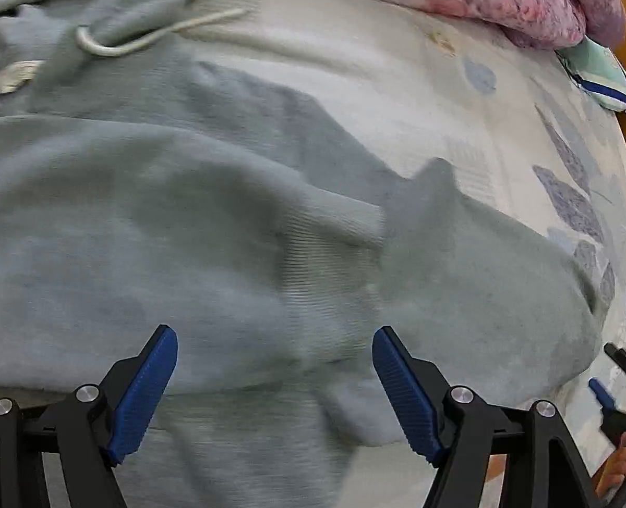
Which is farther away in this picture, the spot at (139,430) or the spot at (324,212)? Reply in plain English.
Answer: Comparing the spot at (324,212) and the spot at (139,430), the more distant object is the spot at (324,212).
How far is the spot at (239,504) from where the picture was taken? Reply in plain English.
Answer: From the lens, the spot at (239,504) is about 16cm away.
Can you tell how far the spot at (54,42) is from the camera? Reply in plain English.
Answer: In this image, the depth of the spot at (54,42) is roughly 15cm.
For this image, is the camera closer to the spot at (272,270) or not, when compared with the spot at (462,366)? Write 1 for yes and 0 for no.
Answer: 1
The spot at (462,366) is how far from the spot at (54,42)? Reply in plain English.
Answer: The Euclidean distance from the spot at (54,42) to the spot at (462,366) measures 43cm.
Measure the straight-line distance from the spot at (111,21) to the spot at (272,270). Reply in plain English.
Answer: The estimated distance from the spot at (272,270) to the spot at (111,21) is 22cm.
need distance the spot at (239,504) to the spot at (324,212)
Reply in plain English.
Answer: The 3D distance between the spot at (239,504) and the spot at (324,212) comes to 20cm.
